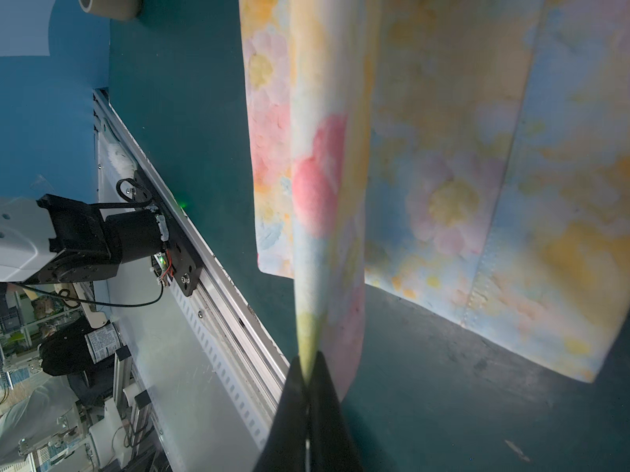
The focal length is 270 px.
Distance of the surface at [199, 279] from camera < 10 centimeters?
no
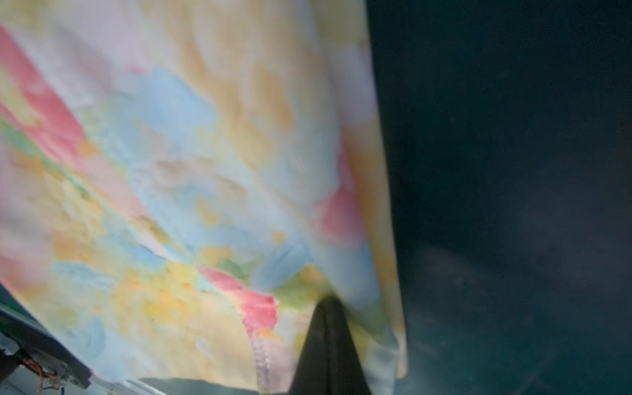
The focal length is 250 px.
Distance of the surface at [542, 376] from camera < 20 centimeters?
yes
